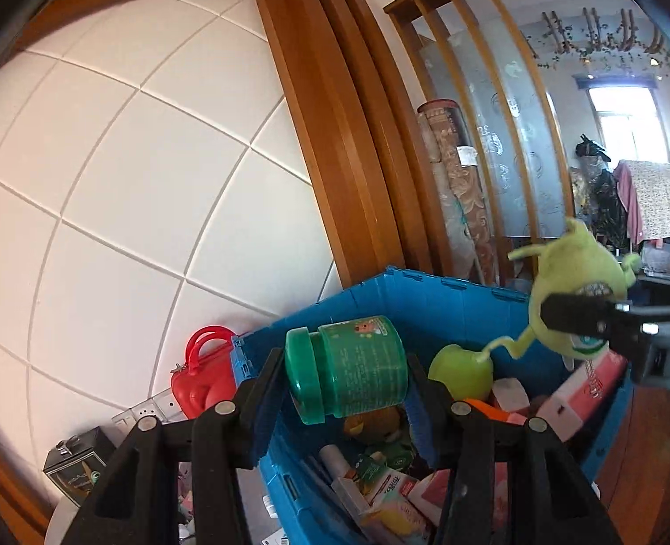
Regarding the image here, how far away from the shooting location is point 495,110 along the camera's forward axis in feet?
3.231

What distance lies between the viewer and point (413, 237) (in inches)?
35.14

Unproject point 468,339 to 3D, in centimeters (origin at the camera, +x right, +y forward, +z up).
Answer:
(24.6, 44.7, -12.2)

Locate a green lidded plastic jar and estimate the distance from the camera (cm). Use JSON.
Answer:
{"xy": [350, 368], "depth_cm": 9.6}

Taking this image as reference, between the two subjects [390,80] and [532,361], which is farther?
[390,80]

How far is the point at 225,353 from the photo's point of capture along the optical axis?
0.604m

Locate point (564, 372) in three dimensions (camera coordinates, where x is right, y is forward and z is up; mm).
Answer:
(331, 265, -139)

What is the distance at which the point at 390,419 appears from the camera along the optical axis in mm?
458

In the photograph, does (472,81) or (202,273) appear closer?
(202,273)

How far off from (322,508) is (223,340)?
1.855ft

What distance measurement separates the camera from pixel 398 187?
83.8cm

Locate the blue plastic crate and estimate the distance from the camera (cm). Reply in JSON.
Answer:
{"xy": [434, 297], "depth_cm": 50.7}

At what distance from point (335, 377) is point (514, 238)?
1484 mm

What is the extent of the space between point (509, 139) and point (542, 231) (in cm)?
48.5

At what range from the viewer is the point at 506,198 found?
116.2 centimetres

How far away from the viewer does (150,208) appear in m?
0.570

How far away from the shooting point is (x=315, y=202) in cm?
84.6

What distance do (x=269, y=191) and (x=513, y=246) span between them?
49.74 inches

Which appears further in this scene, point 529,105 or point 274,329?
point 529,105
